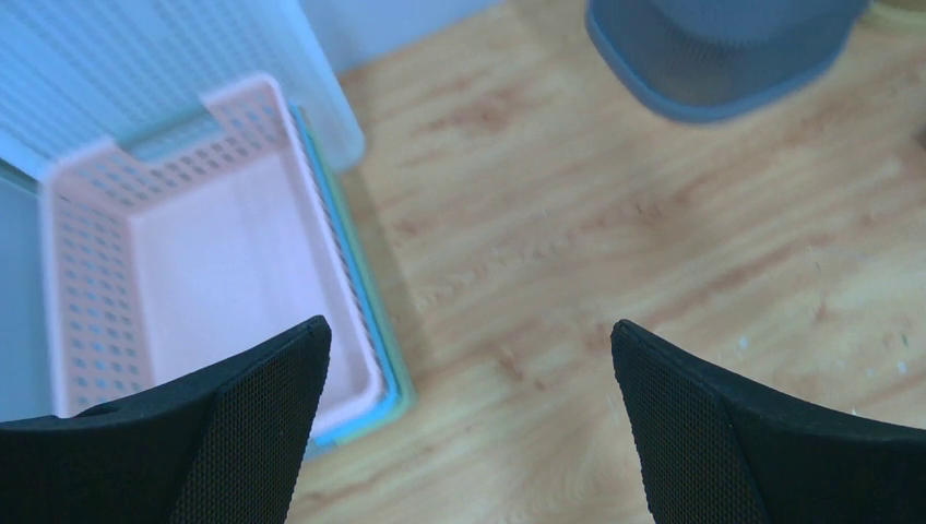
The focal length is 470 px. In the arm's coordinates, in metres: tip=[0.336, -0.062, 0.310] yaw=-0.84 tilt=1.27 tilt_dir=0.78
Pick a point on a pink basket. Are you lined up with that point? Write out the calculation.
Pink basket: pixel (194, 262)
Where the gripper would land if lowered vertically: (517, 416)
Error right in the image ≈ -0.291 m
Error up in the image ≈ 0.124 m
Image right, in the arm's axes = (cos(yaw), sin(yaw)) = (cos(-0.84), sin(-0.84)) = (0.667, -0.745)
Image up, in the arm's axes = (-sin(yaw), cos(yaw)) = (0.745, 0.667)
Move = error right × image right + error up × image up = -0.291 × (0.667, -0.745) + 0.124 × (0.745, 0.667) = (-0.102, 0.300) m
Target = tip + move = (0.336, -0.062) + (-0.102, 0.300) = (0.234, 0.238) m
Distance to move = √((-0.102)² + 0.300²) = 0.317 m
Lined up (within 0.02 m)? 0.317 ≥ 0.02, so no
